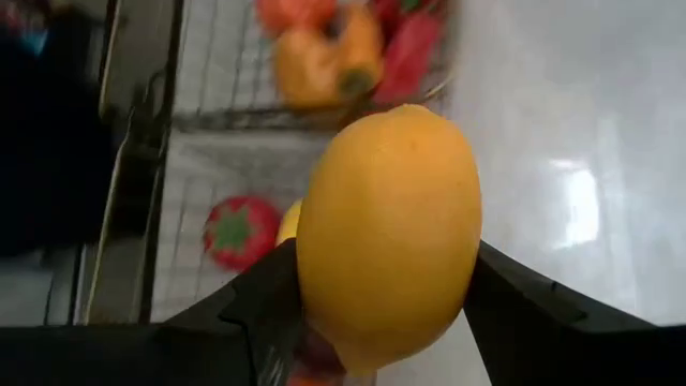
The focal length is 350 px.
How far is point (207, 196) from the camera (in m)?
0.395
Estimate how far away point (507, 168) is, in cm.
27.8
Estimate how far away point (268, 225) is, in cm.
30.2
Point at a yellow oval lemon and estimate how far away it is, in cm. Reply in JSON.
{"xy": [389, 226], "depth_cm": 7.9}
